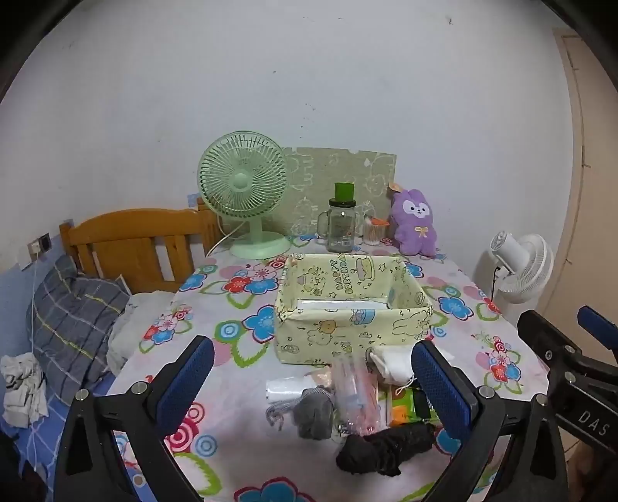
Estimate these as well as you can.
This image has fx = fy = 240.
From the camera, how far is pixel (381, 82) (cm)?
54.3 cm.
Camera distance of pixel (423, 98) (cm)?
55.8 cm.
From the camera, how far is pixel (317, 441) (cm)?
20.9 cm.
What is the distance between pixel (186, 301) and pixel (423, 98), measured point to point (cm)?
88.4 cm.
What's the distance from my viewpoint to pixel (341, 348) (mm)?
291 mm.
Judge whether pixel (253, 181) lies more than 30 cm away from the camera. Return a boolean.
True
